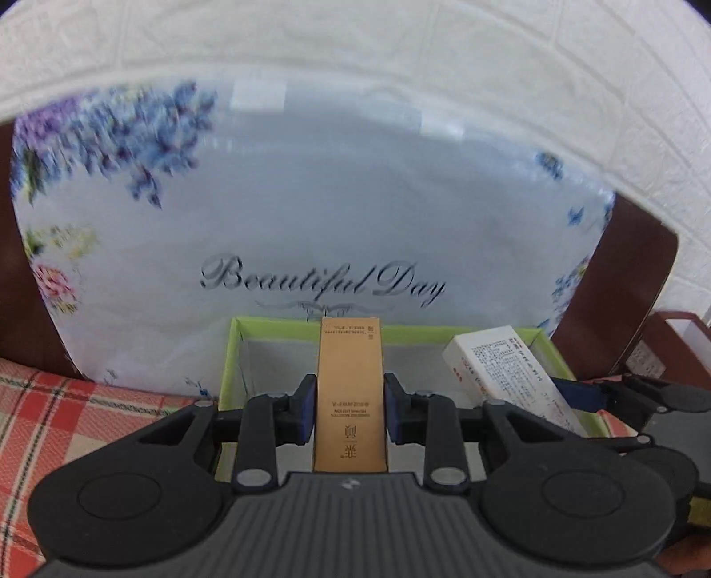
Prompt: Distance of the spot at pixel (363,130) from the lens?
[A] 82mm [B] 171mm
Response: B

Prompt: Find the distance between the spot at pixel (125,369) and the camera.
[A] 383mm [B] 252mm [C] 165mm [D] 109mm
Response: B

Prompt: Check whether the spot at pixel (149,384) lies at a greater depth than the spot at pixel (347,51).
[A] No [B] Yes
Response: B

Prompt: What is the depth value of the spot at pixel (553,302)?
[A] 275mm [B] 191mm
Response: A

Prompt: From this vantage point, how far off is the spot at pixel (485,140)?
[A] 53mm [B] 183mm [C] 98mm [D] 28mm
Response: B

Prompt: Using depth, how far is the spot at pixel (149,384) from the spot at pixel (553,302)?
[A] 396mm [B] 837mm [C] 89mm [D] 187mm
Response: A

